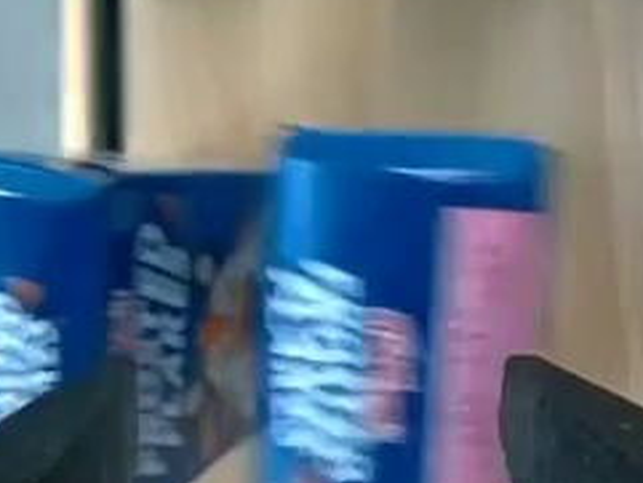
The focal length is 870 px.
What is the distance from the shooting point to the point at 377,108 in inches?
9.84

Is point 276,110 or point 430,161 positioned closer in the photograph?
point 430,161

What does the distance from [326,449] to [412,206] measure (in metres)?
0.038

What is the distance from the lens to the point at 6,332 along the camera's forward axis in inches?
5.63

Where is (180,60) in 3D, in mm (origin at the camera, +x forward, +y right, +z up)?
(265, -44, 56)

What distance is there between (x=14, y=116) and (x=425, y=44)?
1.210 m

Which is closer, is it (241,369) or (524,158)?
(524,158)

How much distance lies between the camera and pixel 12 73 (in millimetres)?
1324

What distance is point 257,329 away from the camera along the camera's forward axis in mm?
224

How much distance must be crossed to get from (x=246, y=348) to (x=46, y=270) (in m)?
0.085

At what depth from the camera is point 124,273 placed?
0.505ft

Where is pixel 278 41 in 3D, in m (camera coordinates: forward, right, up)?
(0.256, -0.013, 0.059)

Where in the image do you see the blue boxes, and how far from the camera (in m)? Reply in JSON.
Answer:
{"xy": [409, 366], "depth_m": 0.126}

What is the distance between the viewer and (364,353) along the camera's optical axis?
4.98 inches

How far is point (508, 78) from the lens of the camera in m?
0.240

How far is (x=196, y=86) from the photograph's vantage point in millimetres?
264

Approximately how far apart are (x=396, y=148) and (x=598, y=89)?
0.126 m

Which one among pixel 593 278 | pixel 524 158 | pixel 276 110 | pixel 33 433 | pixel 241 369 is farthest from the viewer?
pixel 276 110
